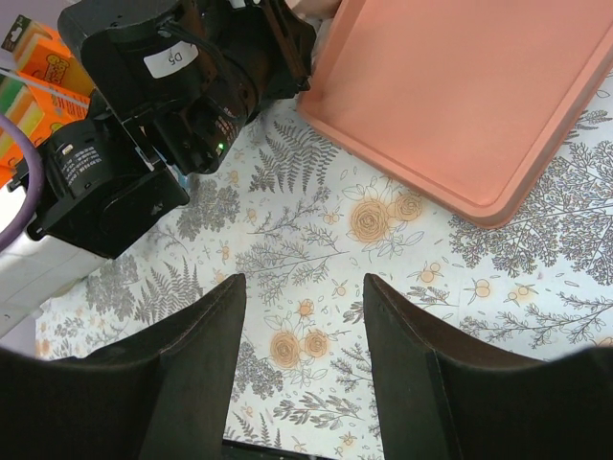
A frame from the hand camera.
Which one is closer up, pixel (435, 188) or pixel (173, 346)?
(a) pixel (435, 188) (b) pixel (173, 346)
b

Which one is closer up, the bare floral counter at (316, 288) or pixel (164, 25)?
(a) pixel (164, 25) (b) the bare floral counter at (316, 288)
a

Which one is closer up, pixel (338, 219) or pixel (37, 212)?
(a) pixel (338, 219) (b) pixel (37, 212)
b

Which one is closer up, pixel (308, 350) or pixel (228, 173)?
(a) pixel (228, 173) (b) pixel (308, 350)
b

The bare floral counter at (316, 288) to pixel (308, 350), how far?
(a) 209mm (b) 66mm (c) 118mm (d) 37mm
b

